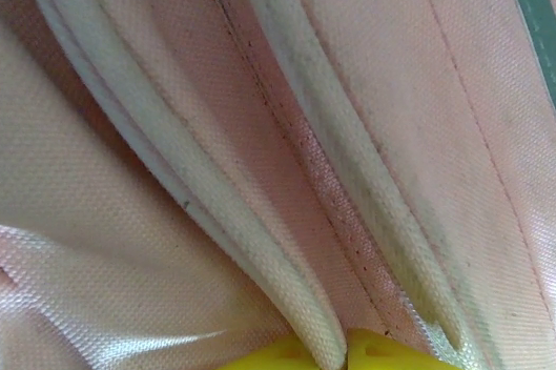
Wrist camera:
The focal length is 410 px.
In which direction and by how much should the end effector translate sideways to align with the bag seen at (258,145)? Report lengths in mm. left by 15 millimeters
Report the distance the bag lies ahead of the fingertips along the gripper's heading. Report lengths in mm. around 5 millimeters
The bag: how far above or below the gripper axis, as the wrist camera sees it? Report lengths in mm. up by 47 millimeters
